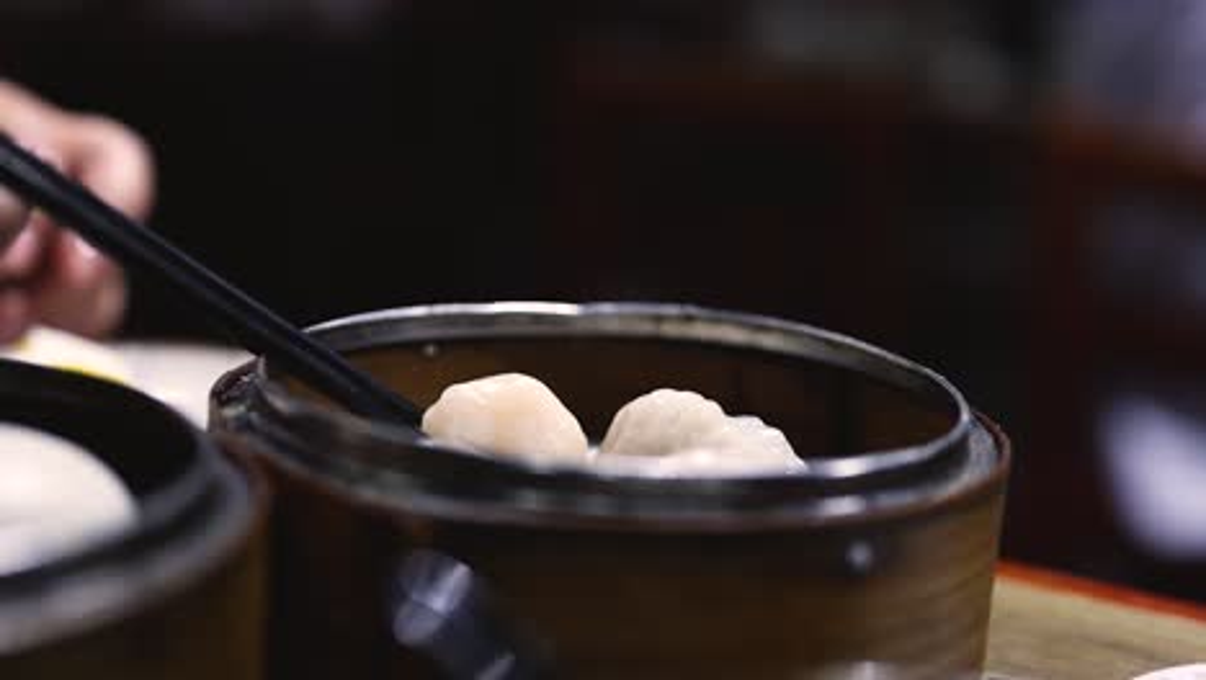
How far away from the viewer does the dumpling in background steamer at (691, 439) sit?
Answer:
Around 0.563 m
